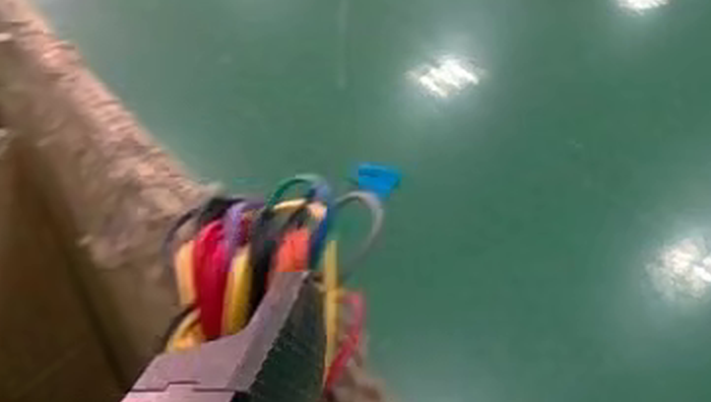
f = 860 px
Seen from the camera, the surface at (237, 79) lies at a depth of one hundred sixty-six centimetres.
From the lens, the surface at (310, 28) is about one hundred seventy-seven centimetres away.
The estimated depth of the surface at (359, 235) from the camera is one hundred forty centimetres.
The surface at (237, 79) and the surface at (658, 91) are eighty-two centimetres apart.
The surface at (479, 156) sits one hundred fifty-four centimetres from the camera.
